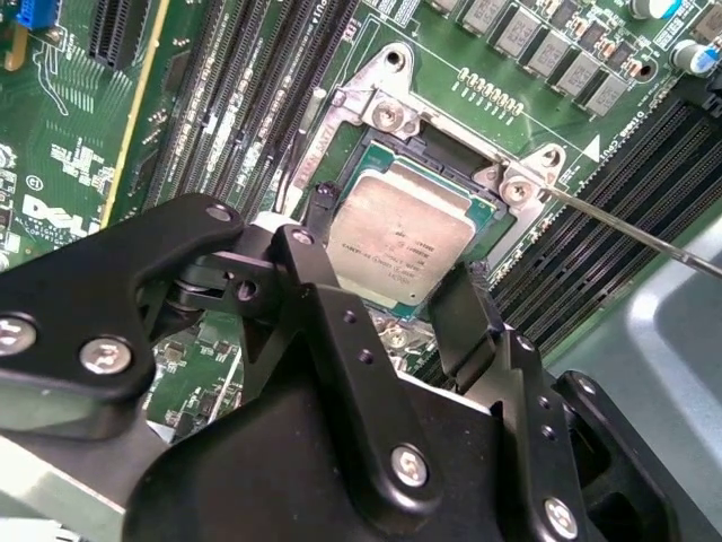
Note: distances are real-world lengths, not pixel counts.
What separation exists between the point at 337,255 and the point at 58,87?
0.095 meters

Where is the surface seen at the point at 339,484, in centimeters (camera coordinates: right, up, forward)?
(-0.3, -3.1, 6.4)

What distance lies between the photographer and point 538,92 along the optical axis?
12.6 centimetres

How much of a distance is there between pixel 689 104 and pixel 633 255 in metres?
0.053

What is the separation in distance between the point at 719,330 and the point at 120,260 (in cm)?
16.7

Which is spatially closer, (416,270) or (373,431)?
(373,431)

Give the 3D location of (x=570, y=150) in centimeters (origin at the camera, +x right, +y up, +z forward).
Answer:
(6.4, 3.6, 13.5)

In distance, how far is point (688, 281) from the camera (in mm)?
154

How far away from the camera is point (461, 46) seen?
0.393 ft

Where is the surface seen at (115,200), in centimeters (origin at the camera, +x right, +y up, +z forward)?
(-6.1, 1.7, 11.2)

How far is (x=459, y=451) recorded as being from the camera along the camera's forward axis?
8.0cm

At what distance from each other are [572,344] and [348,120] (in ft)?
0.408

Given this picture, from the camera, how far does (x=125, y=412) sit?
0.061 m

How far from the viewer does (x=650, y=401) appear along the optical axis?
14.5cm

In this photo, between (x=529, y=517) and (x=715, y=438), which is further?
(x=715, y=438)

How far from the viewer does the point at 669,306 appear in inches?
6.13

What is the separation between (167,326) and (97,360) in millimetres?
43

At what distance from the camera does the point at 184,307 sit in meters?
0.102

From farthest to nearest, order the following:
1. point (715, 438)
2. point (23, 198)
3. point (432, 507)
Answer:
1. point (23, 198)
2. point (715, 438)
3. point (432, 507)

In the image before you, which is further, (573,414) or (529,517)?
(573,414)

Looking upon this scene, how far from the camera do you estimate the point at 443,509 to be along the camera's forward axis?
0.068 meters

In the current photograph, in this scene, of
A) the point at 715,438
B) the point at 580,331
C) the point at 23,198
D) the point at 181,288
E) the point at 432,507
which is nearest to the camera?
the point at 432,507

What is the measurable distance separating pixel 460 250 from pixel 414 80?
5.5 centimetres
